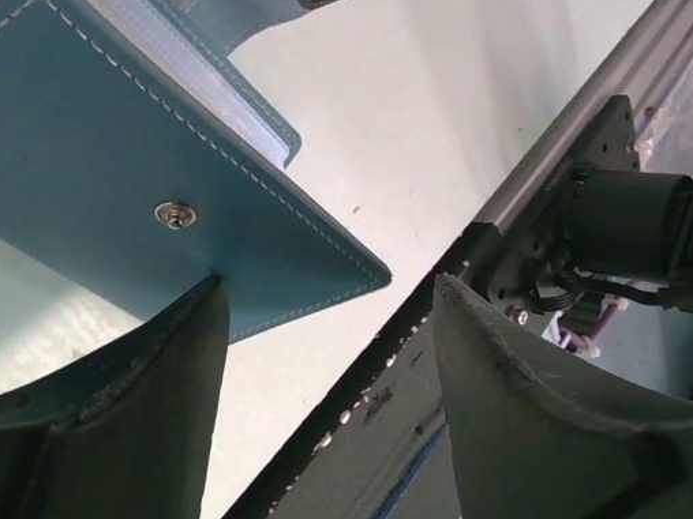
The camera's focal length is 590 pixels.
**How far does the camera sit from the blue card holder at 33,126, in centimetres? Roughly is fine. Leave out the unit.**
11

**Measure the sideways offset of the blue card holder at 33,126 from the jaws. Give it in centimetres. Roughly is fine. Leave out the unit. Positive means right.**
-6

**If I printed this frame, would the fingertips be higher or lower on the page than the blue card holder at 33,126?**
lower

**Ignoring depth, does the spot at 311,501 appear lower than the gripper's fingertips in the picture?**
yes

